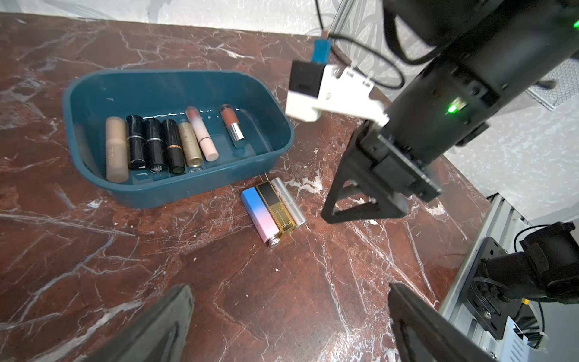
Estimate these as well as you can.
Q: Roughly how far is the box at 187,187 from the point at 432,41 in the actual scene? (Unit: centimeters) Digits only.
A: 24.4
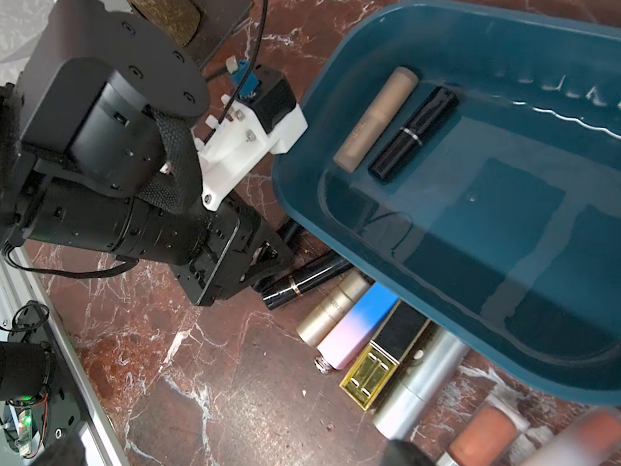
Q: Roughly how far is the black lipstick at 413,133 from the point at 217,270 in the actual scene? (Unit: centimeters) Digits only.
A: 17.6
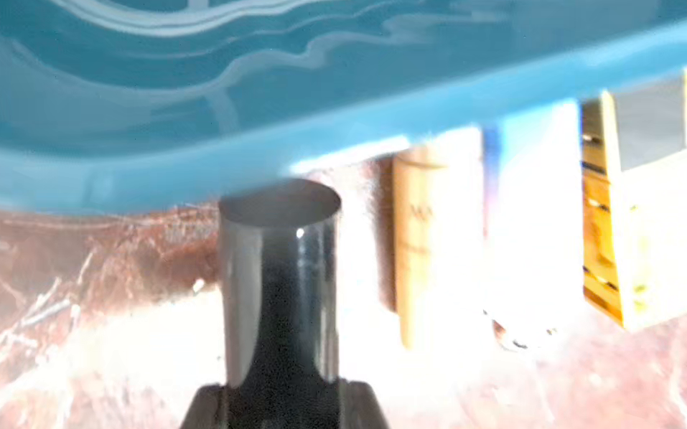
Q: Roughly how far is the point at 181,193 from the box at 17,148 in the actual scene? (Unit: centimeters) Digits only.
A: 1.7
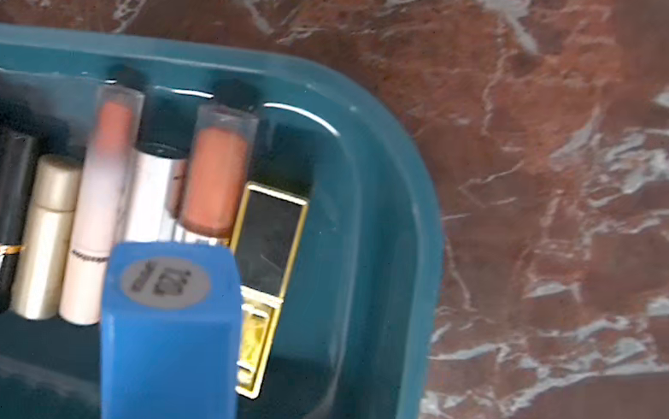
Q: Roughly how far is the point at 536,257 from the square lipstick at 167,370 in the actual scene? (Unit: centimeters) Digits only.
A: 18.4
